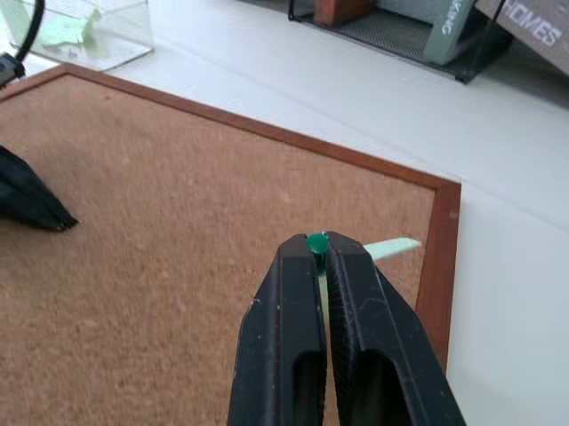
The estimated distance from the green pushpin at 316,241 to the spot at pixel 217,238 is twelve centimetres.
Given the green pushpin at 316,241 and the spot at pixel 527,351, the farther one from the lens is the spot at pixel 527,351.
The spot at pixel 182,259 and the spot at pixel 432,164 are twenty-three centimetres apart.
